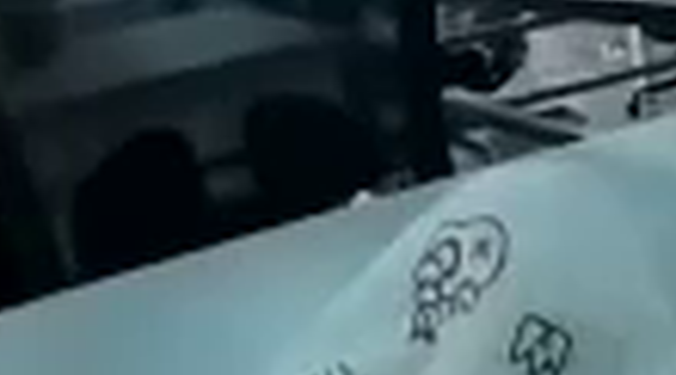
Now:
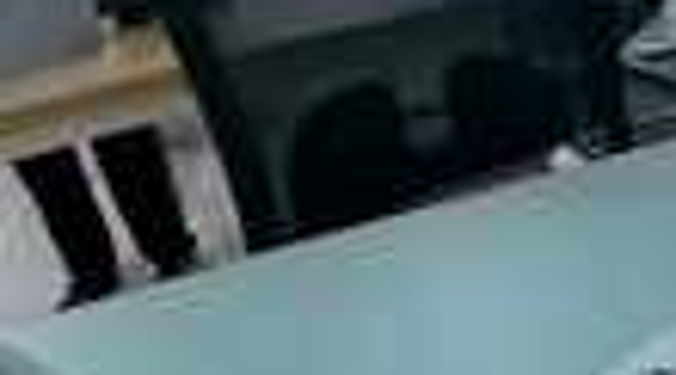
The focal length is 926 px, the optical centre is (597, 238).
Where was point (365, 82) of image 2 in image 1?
[162, 128]
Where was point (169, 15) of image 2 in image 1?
out of view
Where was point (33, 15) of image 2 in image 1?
out of view
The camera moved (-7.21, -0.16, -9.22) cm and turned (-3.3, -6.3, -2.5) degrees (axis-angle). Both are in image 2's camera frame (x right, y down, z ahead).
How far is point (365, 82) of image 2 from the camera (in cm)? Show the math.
Same point in image 1: (162, 128)
Lens distortion: too large to triangulate
Depth by eye ~ 98.4 cm
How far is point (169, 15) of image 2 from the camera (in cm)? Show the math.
Same point in image 1: out of view, so can't triangulate
Depth by eye ~ 91.1 cm
